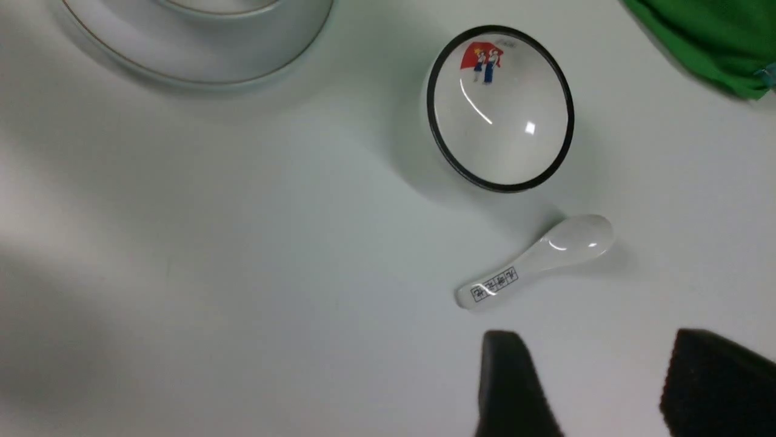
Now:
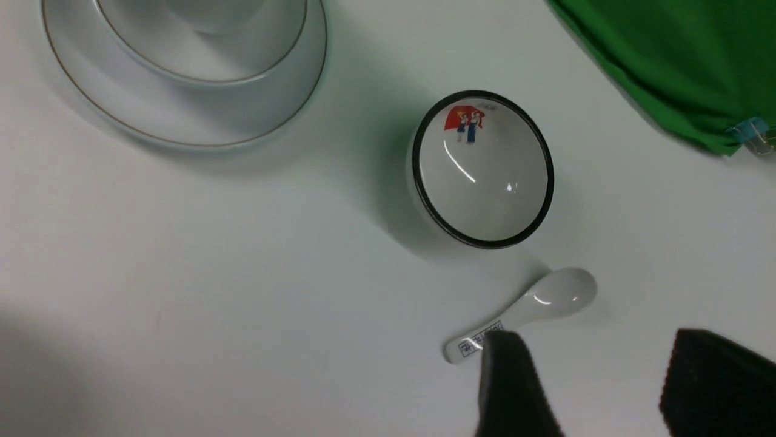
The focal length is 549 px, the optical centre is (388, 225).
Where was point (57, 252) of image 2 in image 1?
[64, 191]
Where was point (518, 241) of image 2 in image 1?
[534, 185]
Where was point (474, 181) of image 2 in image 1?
[491, 123]
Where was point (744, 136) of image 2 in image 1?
[773, 79]
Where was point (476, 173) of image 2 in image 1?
[493, 115]
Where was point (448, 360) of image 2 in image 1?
[460, 305]
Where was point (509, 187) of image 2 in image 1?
[527, 129]
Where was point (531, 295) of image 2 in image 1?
[546, 240]
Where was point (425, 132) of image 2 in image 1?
[440, 71]
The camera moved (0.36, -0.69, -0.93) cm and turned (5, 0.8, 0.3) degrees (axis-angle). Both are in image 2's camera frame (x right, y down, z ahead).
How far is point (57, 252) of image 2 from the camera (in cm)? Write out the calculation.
In image 1: (64, 191)
Lens distortion: small
Without the rotation = (64, 191) rotated by (-5, -0.8, -0.3) degrees = (54, 241)
Shift in y = 241 - 252 = -11 px
Pixels from centre = 241 - 225 = 16 px
Depth = (focal length * move down - pixels from centre * move ahead) / shift = (549 * (-0.69) - 16 * (-0.93)) / (-11) = (-378.81 - (-14.88)) / (-11) = -363.93 / (-11) = 33.1 cm
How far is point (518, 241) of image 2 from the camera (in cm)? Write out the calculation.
In image 1: (534, 185)
Lens distortion: small
Without the rotation = (534, 185) rotated by (-5, -0.8, -0.3) degrees = (525, 232)
Shift in y = 232 - 241 = -9 px, too small to triangulate
Depth by eye: about 39.4 cm
